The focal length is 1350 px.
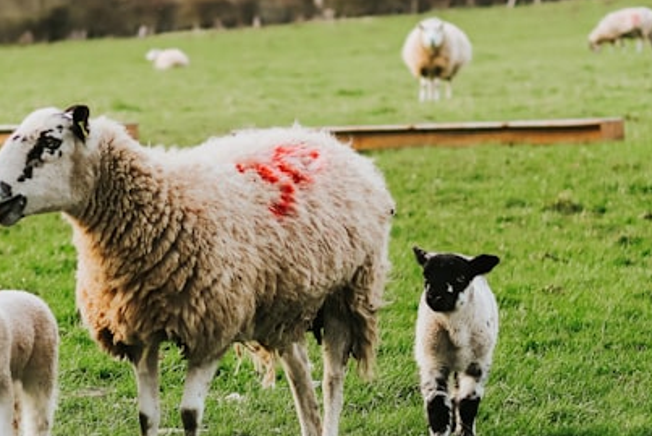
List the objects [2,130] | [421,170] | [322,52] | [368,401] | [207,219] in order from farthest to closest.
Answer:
[322,52] → [2,130] → [421,170] → [368,401] → [207,219]

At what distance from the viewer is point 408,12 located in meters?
52.9

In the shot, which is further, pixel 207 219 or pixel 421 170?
pixel 421 170

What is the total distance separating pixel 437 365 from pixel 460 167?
856 centimetres

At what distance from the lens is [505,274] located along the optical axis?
11395mm

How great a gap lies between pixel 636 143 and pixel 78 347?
29.8 ft

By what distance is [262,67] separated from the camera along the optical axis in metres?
34.0

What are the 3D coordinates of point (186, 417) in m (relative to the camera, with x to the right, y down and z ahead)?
(-0.68, 0.97, 6.55)

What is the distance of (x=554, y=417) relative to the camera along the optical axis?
8180mm

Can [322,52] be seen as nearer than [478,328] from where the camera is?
No

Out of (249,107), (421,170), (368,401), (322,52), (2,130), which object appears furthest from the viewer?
(322,52)

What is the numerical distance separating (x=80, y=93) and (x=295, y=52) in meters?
12.1

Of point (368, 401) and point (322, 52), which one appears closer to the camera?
point (368, 401)

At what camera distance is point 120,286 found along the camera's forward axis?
6.68m

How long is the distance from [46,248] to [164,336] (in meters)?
5.95

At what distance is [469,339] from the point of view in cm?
721

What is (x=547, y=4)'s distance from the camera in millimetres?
48391

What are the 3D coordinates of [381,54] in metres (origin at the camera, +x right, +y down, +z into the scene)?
(1.45, -4.45, 37.54)

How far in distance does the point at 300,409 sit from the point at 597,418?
1796mm

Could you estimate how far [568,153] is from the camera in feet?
53.1

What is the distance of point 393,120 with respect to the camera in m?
20.6

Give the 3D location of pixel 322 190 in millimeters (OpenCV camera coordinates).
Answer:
(-23, -151, 7546)

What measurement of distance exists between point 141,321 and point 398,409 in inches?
91.0
